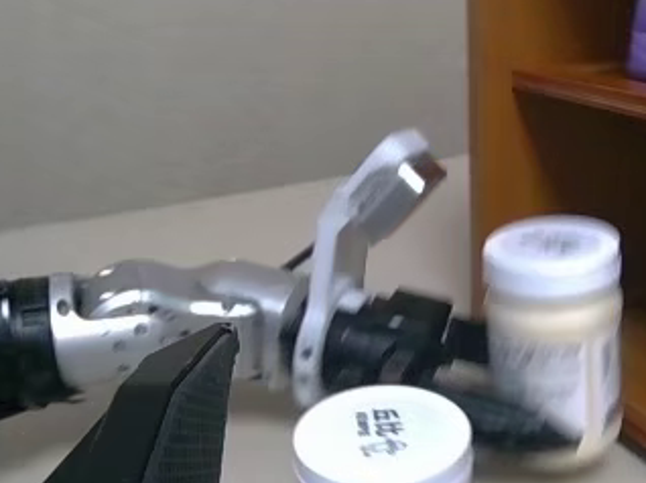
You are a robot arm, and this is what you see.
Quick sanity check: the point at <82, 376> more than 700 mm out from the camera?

No.

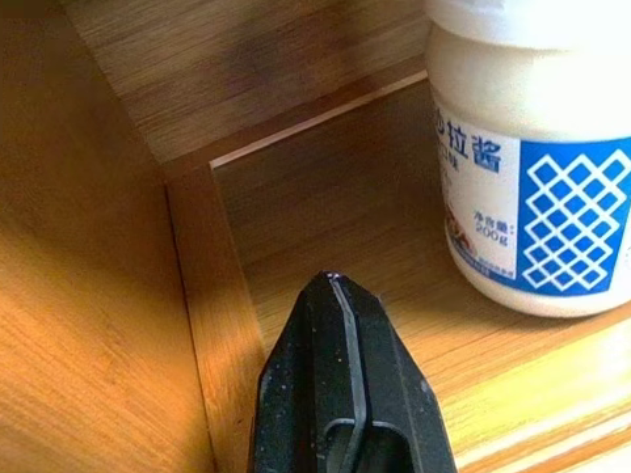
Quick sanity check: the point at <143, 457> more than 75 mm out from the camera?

Yes.

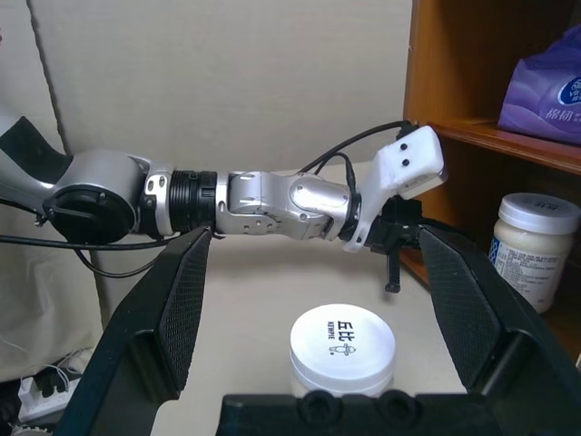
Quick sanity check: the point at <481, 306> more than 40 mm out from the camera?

Yes.

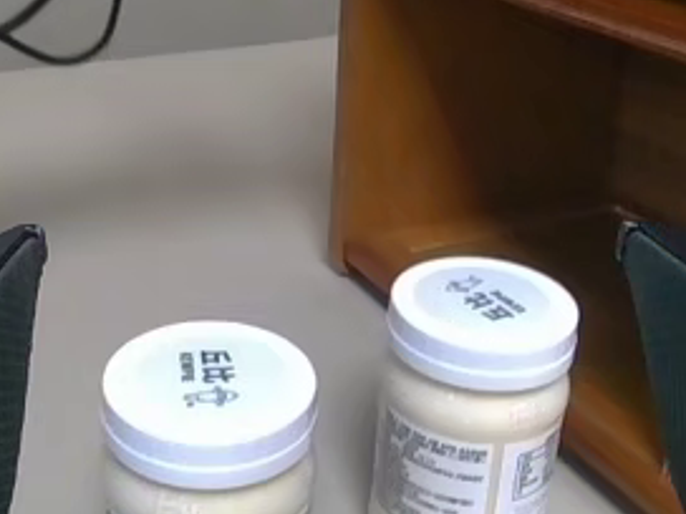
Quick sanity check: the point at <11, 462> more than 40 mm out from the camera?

Yes.

